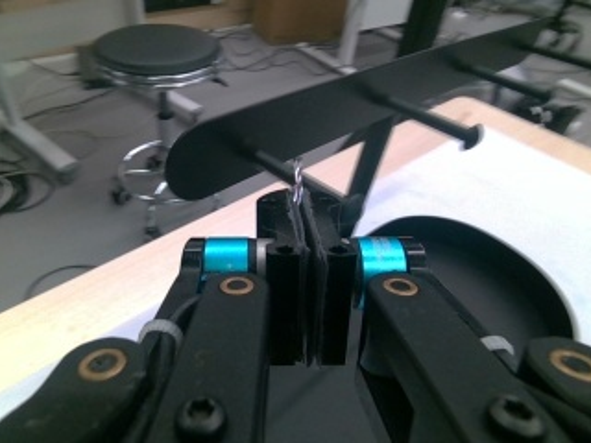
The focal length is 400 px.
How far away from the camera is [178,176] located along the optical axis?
11.3 centimetres

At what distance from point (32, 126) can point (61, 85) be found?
0.356 meters

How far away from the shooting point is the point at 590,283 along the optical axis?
1.191 feet

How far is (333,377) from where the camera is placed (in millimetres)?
265

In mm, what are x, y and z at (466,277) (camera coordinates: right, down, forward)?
(141, 47, 347)

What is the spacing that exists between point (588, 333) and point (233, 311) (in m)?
0.352

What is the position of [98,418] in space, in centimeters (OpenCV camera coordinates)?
(-2.4, 2.4, 4.7)

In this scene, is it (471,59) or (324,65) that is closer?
(471,59)

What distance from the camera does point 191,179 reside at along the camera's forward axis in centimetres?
11.7

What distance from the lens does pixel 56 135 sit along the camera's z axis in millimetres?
1465

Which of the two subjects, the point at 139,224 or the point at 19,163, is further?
the point at 19,163

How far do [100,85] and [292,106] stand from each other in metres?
1.957

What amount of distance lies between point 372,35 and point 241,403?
9.473ft

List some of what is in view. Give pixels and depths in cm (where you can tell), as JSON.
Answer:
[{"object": "peg", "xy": [270, 165], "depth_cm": 13.2}, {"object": "bar", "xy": [348, 115], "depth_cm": 15.7}, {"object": "thin silver ring", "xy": [296, 181]}]

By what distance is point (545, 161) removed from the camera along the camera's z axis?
0.507 m

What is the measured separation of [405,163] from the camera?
0.470 m

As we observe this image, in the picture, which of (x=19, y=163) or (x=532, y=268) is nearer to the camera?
(x=532, y=268)

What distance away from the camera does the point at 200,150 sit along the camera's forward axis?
114mm
